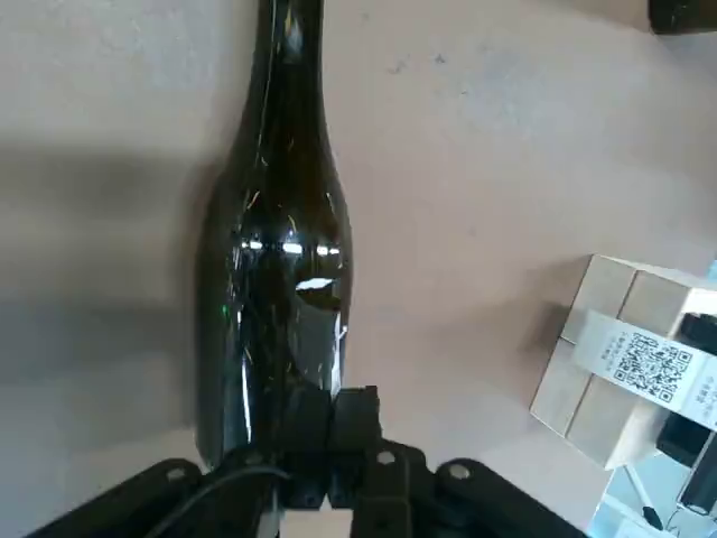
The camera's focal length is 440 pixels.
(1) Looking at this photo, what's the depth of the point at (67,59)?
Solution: about 0.198 m
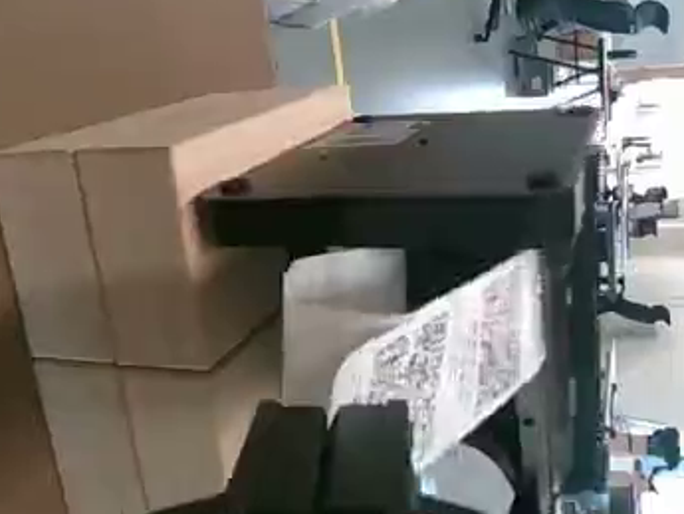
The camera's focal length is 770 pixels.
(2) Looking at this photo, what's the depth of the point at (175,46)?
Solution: about 0.469 m
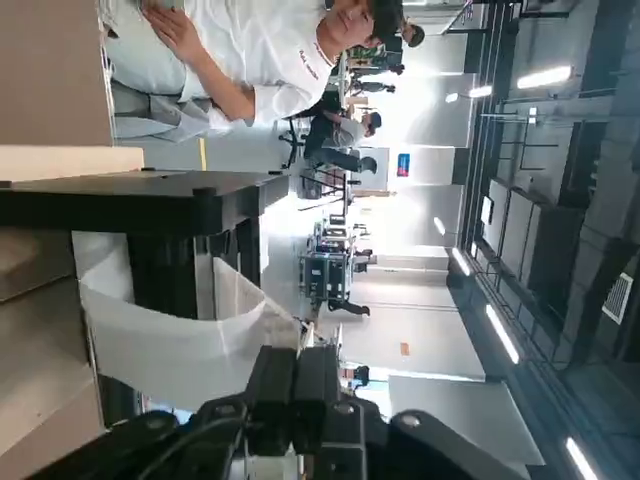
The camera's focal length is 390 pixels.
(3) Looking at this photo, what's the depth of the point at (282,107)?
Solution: about 1.230 m
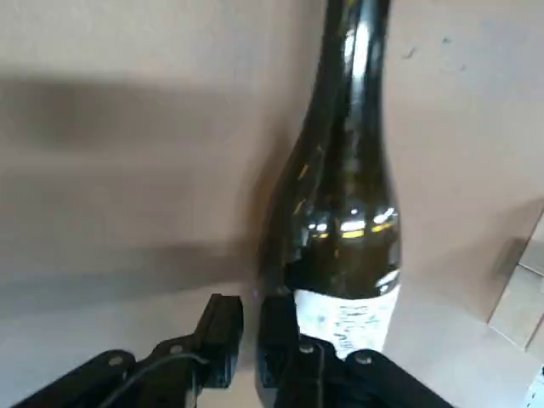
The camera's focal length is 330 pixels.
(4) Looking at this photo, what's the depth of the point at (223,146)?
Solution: about 0.194 m
